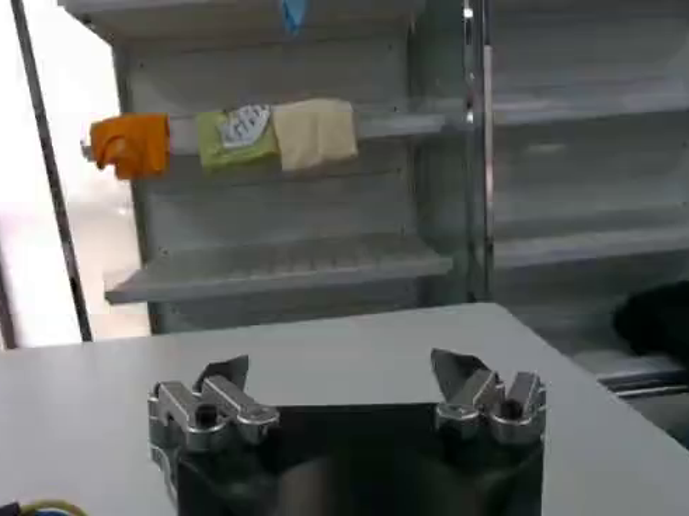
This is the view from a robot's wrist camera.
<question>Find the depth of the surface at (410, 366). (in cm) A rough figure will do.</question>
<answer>52 cm</answer>
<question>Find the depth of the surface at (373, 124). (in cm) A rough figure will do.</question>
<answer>115 cm</answer>
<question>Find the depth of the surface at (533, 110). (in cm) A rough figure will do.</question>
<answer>119 cm</answer>
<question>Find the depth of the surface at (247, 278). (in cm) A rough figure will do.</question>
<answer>121 cm</answer>
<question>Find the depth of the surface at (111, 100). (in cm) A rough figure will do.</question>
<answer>165 cm</answer>
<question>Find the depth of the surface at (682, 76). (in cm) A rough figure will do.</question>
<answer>156 cm</answer>
